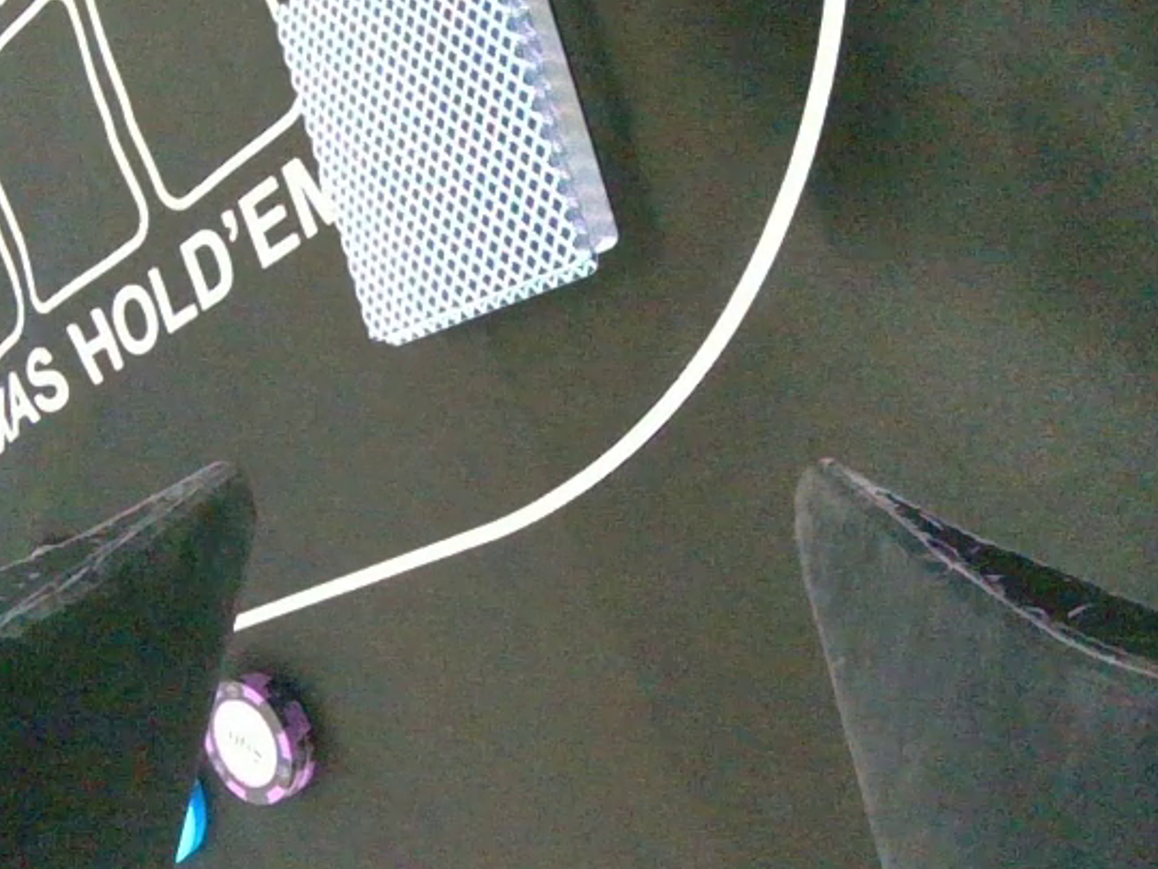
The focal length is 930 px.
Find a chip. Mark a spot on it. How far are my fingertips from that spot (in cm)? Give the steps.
Where the fingertips would meet: pixel (519, 481), depth ≈ 14.9 cm
Chip: pixel (260, 739), depth ≈ 28.2 cm
Forward = object depth - fingertip depth = 28.2 - 14.9 = 13.3 cm
Right of the fingertips ≈ -8.0 cm
Down from the fingertips ≈ 9.5 cm
Distance = √(forward² + right² + down²) = √(13.3² + (-8.0)² + 9.5²) = 18.2 cm
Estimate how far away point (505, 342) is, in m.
0.23
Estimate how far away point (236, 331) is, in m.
0.28
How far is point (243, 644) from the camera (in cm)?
29.5
